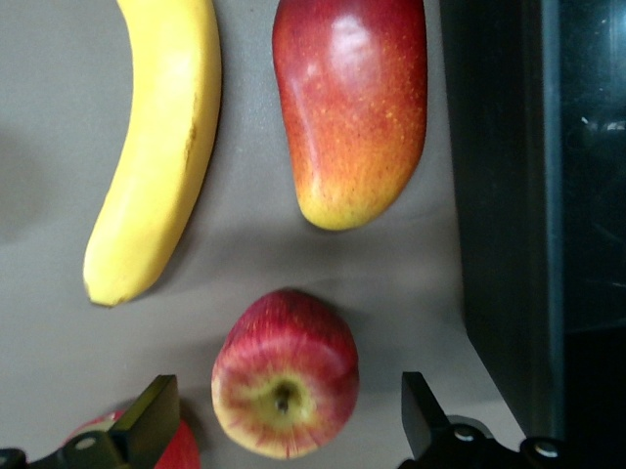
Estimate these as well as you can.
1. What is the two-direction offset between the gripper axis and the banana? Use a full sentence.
The lateral and vertical move bringing the gripper in line with the banana is 2.4 inches left and 3.2 inches up.
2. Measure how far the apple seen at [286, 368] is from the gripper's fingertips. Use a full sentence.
The distance from the fingertips to the apple seen at [286, 368] is 0.4 inches.
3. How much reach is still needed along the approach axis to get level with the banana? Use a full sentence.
The banana lies ahead of the gripper tips, along the gripper axis, by 0.4 inches.
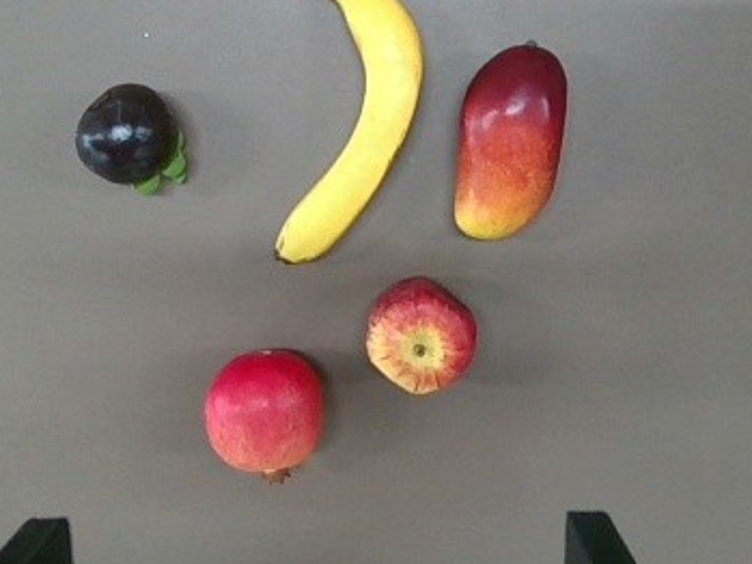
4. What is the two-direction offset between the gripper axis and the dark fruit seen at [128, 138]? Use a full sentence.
The lateral and vertical move bringing the gripper in line with the dark fruit seen at [128, 138] is 5.5 inches left and 3.1 inches up.
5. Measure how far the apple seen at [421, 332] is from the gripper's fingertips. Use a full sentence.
The distance from the fingertips to the apple seen at [421, 332] is 13.7 inches.
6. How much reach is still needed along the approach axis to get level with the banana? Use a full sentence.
The banana lies ahead of the gripper tips, along the gripper axis, by 14.1 inches.
